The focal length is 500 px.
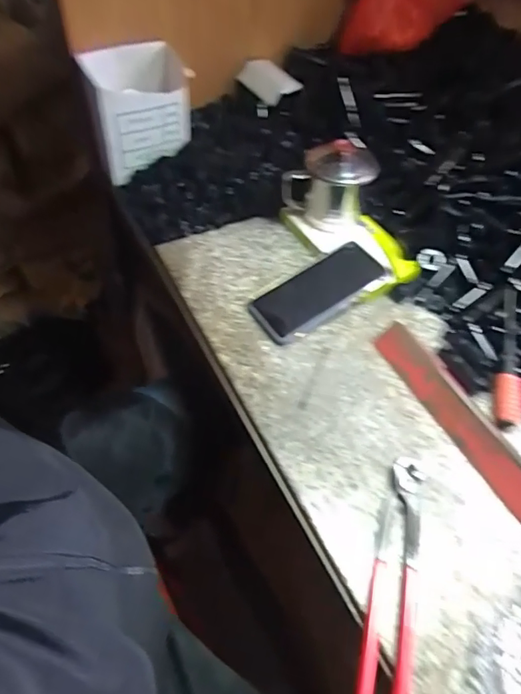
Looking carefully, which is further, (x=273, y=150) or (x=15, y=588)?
(x=273, y=150)

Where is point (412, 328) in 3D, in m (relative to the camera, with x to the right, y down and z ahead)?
(0.180, -0.022, 0.589)

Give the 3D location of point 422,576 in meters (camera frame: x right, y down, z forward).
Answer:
(0.133, 0.190, 0.412)

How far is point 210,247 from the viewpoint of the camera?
648mm

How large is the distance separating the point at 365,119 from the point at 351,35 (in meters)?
0.14

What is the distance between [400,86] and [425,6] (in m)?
0.11

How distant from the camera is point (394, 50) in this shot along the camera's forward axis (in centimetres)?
75.0

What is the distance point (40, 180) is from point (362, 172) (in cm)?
84.2

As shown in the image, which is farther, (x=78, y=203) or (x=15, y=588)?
(x=78, y=203)

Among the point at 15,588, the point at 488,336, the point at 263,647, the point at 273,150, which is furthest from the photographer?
the point at 263,647

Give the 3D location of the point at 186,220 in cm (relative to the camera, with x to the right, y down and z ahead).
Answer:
(-10.1, -17.3, 68.0)

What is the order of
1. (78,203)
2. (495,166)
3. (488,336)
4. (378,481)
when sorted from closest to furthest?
1. (378,481)
2. (488,336)
3. (495,166)
4. (78,203)

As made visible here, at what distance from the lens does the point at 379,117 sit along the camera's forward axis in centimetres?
74.5

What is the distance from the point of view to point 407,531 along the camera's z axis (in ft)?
1.40

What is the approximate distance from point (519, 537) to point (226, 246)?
0.46 metres

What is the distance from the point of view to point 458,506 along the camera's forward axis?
0.46 meters

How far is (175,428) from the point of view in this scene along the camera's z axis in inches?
25.39

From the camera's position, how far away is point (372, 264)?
610 millimetres

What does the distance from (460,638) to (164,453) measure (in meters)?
0.39

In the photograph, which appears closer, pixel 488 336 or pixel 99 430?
pixel 488 336

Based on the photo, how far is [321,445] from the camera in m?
0.48

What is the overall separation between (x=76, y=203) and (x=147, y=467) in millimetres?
755

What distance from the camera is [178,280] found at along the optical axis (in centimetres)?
60.6
